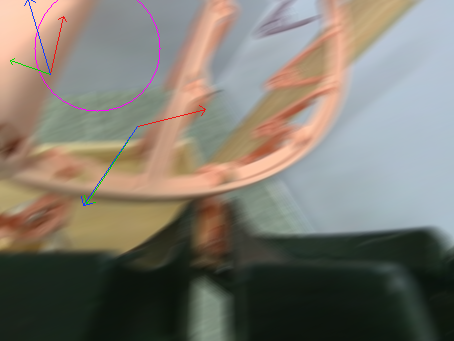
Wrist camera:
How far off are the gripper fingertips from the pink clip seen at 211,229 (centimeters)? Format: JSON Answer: {"estimate_cm": 1.3}
